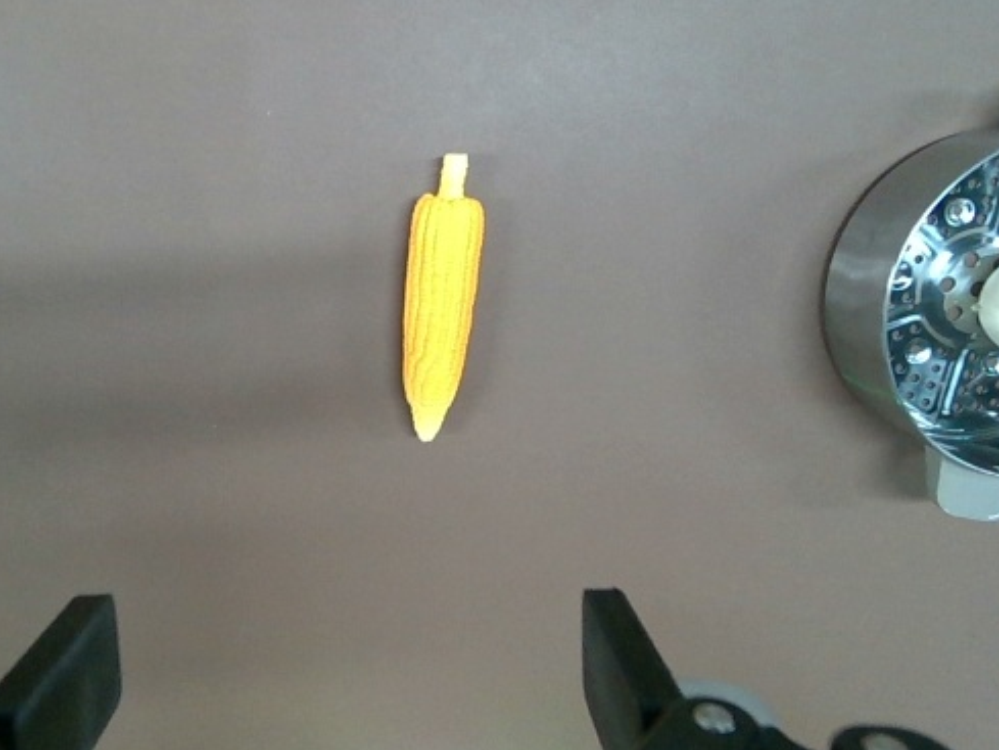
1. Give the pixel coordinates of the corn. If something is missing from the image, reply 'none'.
(442, 297)
